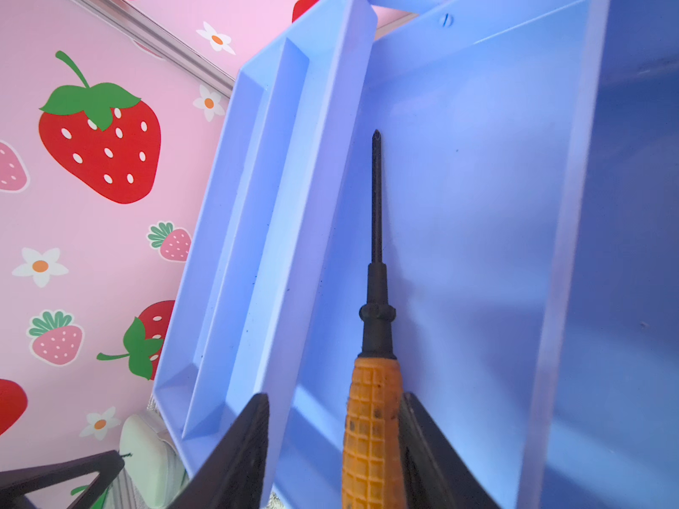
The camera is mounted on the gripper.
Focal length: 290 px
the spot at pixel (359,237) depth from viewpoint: 16.3 centimeters
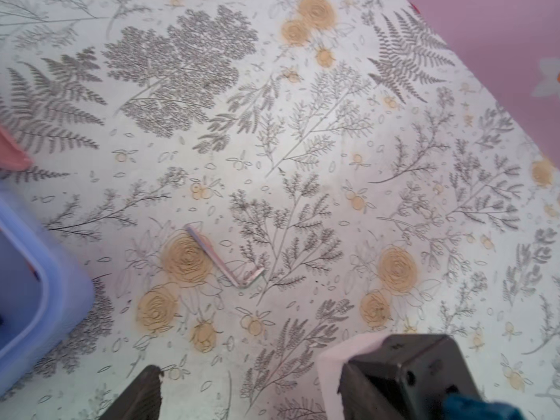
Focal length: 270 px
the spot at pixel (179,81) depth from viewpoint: 23.7 centimeters
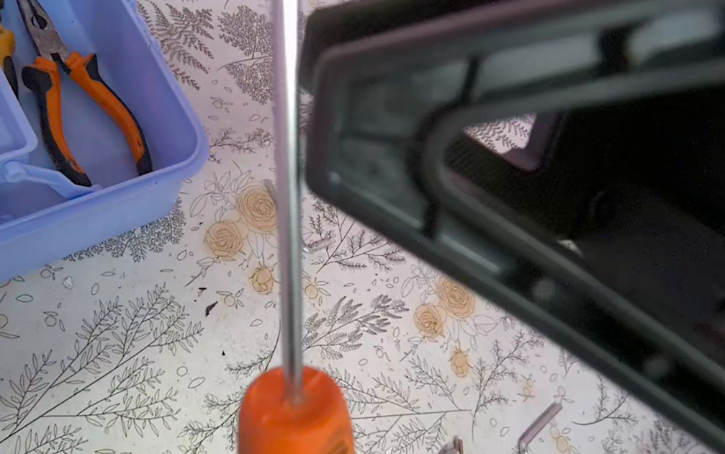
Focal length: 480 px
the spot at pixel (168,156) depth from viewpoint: 31.6 centimeters
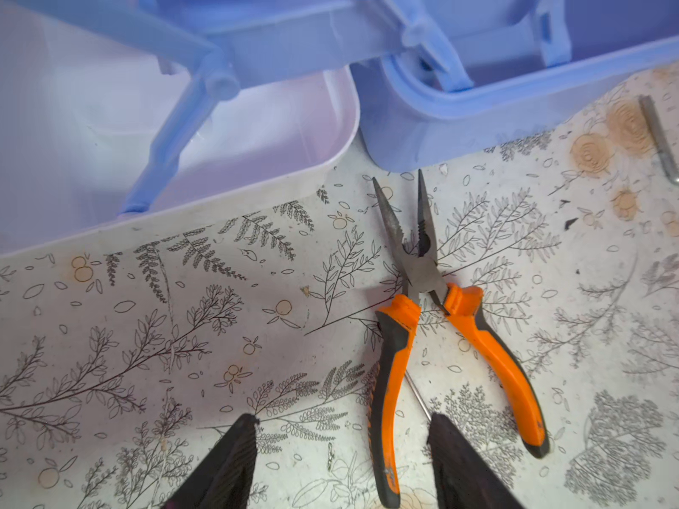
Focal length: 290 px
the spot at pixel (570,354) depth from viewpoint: 17.1 centimeters
